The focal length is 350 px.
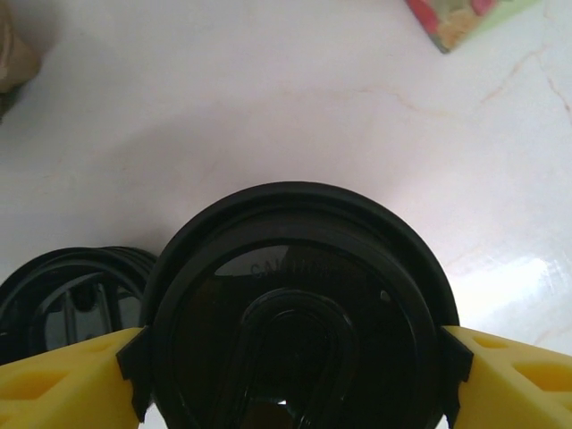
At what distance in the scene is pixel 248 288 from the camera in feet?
0.279

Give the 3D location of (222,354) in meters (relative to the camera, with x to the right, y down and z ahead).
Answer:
(-0.016, 0.035, 0.088)

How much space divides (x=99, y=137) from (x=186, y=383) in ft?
0.579

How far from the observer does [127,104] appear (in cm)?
20.9

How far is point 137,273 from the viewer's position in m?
0.167

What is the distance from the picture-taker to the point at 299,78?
7.81 inches

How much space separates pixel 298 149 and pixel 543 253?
147 mm

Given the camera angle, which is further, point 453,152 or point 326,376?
point 453,152

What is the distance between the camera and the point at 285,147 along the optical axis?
0.661 ft

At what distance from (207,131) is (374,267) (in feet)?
0.503

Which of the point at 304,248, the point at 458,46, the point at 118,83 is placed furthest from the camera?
the point at 118,83

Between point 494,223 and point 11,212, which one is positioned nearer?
point 494,223

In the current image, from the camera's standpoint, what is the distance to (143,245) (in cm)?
21.4

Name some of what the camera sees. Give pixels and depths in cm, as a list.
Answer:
- takeout coffee [295, 268]: 8.3 cm

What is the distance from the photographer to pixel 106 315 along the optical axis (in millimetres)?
176

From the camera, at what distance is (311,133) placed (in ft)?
0.655

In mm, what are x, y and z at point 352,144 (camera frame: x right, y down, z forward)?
(37, -39, 198)
